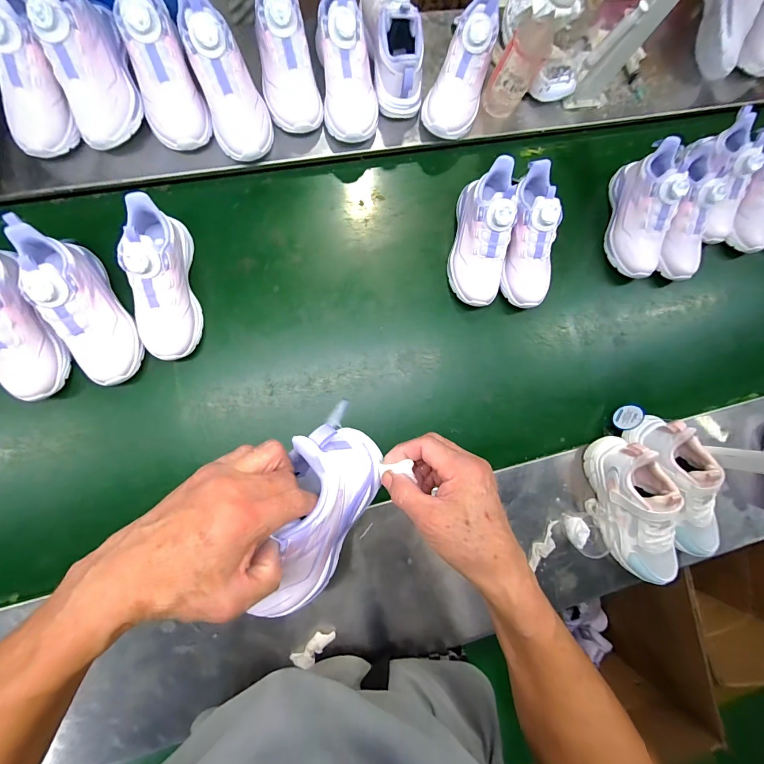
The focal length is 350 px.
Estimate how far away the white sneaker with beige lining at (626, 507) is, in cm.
54.9
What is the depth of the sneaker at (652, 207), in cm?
63.1
